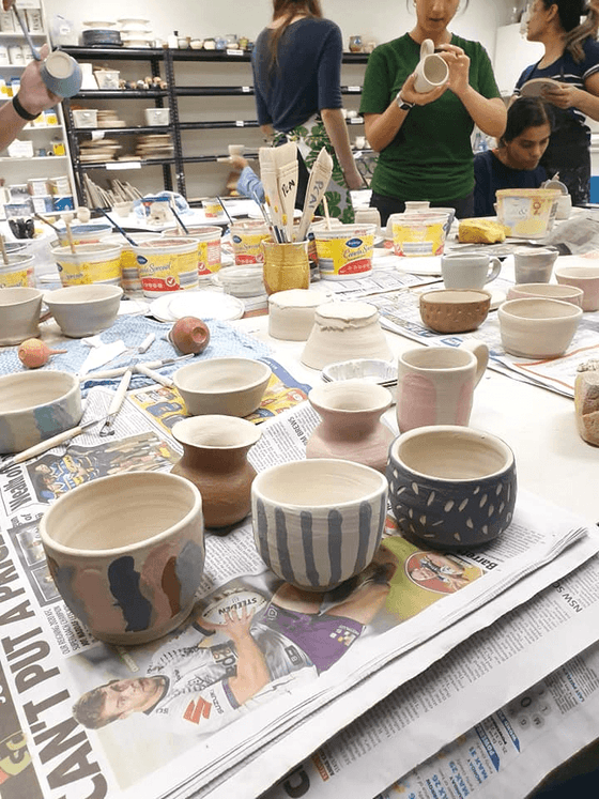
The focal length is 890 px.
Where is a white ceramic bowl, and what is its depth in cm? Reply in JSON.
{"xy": [318, 520], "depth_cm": 66.0}
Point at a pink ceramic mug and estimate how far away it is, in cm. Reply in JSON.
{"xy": [439, 384], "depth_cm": 86.6}
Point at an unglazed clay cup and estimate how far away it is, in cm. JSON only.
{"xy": [127, 553], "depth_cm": 62.5}
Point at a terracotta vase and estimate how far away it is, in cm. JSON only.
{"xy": [218, 464], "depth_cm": 77.9}
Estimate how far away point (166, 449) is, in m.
0.931
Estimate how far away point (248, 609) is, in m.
0.690
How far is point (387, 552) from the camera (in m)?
0.740
